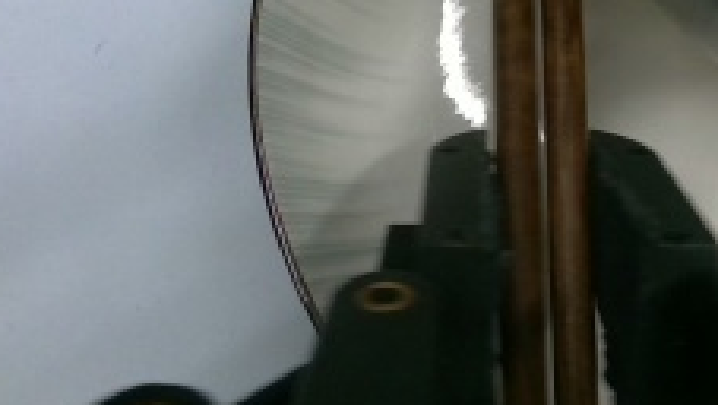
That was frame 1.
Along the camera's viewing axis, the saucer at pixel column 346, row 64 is 119 mm out.
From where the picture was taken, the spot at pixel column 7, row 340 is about 140 mm away.
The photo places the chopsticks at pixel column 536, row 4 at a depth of 91 mm.
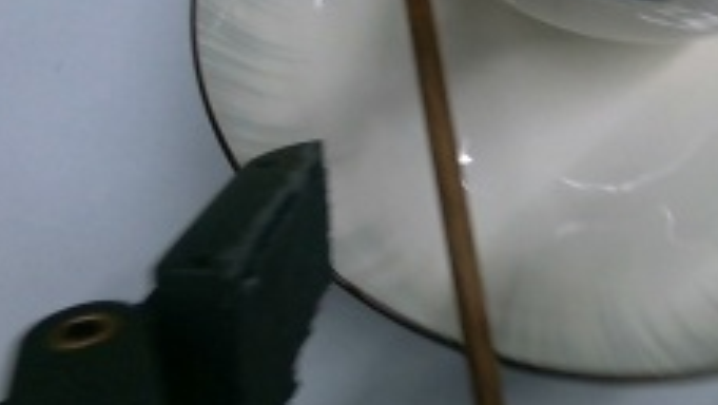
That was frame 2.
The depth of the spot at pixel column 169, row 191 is 175 mm.
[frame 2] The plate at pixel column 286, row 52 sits 170 mm from the camera.
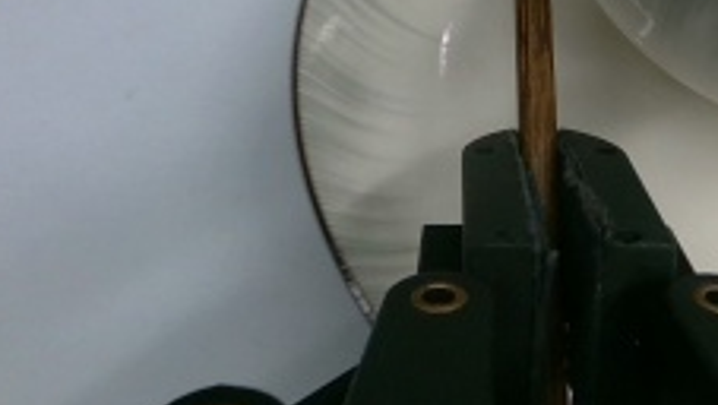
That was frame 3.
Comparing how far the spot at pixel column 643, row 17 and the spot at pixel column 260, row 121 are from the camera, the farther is the spot at pixel column 260, row 121.
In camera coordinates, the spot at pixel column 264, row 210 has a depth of 152 mm.
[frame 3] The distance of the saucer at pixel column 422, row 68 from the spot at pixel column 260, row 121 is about 39 mm.
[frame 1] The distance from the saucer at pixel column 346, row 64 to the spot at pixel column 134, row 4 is 59 mm.
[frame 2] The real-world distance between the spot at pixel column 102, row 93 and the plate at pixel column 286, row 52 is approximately 51 mm.
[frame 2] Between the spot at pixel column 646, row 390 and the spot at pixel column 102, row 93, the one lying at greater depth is the spot at pixel column 102, row 93.
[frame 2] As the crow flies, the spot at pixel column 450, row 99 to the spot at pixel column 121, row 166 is 82 mm.
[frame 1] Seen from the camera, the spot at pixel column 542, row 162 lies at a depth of 89 mm.
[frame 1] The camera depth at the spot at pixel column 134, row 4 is 152 mm.
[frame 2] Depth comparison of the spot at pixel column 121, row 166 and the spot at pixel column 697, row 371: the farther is the spot at pixel column 121, row 166.
